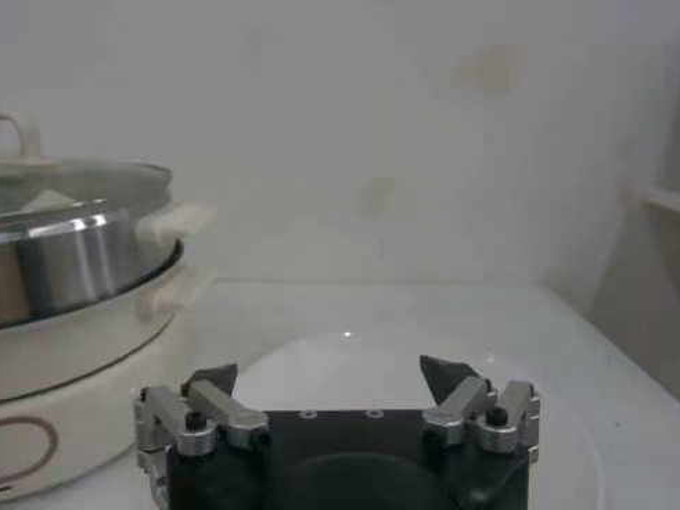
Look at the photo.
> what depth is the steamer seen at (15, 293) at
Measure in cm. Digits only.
28.2
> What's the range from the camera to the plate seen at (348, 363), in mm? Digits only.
514
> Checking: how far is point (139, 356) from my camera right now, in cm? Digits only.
37.3
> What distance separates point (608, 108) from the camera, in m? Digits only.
0.667
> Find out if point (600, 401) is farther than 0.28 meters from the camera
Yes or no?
Yes.
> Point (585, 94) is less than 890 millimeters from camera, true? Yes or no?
Yes.
